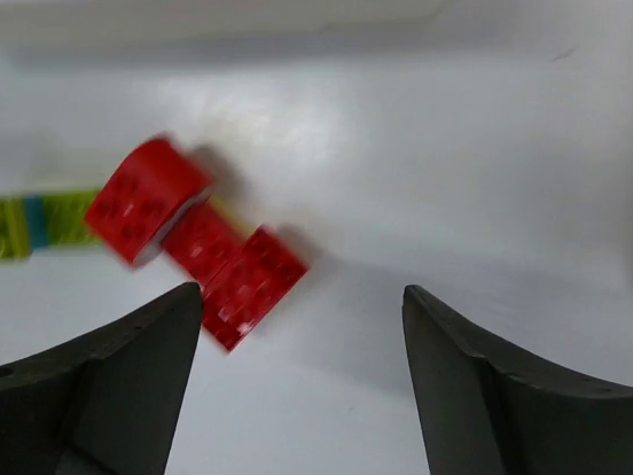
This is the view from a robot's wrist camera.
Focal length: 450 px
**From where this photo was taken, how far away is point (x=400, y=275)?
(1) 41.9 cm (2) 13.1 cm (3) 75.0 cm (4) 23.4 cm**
4

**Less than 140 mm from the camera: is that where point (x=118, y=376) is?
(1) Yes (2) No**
1

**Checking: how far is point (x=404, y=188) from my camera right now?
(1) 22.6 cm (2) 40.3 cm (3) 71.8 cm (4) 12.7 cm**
1

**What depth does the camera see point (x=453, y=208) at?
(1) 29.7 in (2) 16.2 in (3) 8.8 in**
3

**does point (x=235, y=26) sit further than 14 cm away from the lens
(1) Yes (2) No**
1

